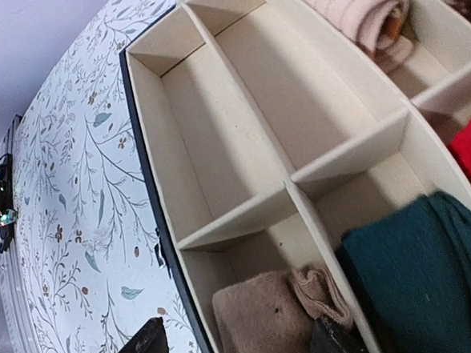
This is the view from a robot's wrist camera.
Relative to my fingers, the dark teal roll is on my right.
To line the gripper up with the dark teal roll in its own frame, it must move 31 millimetres up.
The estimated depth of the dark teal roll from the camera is 77 millimetres.
